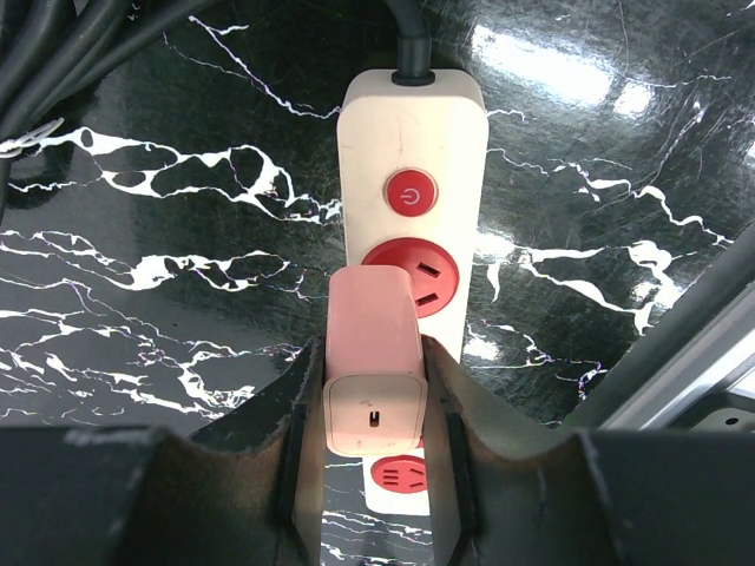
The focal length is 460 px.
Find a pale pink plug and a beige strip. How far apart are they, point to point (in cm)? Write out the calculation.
Pale pink plug: at (374, 342), depth ≈ 12.7 cm
Beige strip: at (412, 131), depth ≈ 13.7 cm
Difference in the image plane ≈ 6.2 cm
Depth difference = 13.7 − 12.7 = 1.0 cm
Total distance = √(difference in the image plane² + depth difference²) = √(6.2² + 1.0²) = 6.3 cm
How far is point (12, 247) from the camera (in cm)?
21.0
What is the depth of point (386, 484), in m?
0.258
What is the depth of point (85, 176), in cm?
18.6
